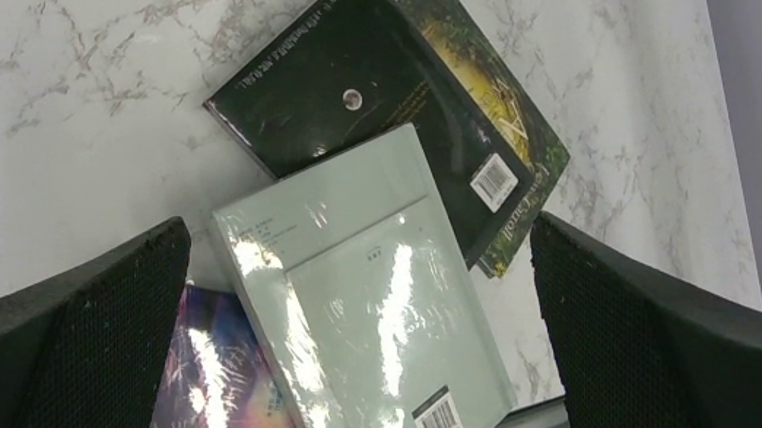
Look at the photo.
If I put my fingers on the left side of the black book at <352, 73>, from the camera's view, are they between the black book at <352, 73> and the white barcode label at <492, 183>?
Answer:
no
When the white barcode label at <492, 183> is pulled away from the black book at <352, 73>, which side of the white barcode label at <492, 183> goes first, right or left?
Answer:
right
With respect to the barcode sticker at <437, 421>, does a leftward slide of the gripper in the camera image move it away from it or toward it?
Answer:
away from it
